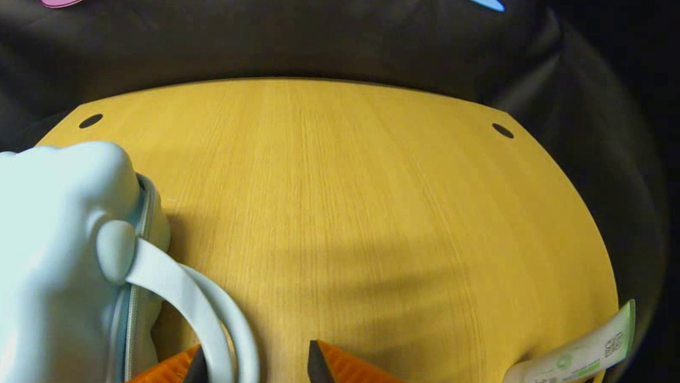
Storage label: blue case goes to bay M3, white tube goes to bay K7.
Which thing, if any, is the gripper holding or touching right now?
Possibly the pale blue handle.
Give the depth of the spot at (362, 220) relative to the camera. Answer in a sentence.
The camera is 23.4 centimetres from the spot at (362, 220).
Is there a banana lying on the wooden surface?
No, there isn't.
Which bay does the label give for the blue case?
Bay M3
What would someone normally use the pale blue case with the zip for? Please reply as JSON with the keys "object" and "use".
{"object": "pale blue zipped case", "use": "storing and carrying belongings"}
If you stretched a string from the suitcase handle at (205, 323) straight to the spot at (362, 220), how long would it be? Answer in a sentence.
The distance is about 16.0 centimetres.
